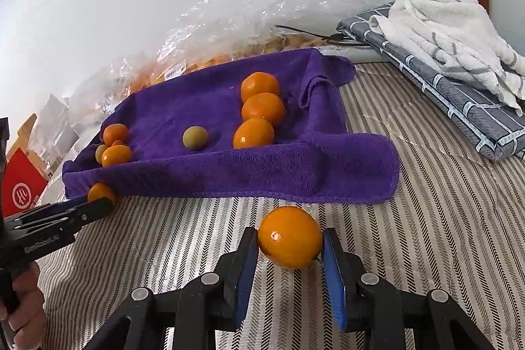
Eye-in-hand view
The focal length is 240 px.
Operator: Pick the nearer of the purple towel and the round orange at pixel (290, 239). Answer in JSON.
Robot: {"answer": "round orange"}
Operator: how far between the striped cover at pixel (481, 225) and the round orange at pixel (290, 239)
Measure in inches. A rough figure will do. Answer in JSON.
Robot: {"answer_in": 5}
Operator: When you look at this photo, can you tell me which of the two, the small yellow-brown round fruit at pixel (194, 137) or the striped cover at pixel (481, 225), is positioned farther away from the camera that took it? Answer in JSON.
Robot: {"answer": "small yellow-brown round fruit"}
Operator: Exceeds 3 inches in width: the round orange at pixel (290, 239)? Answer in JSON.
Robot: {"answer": false}
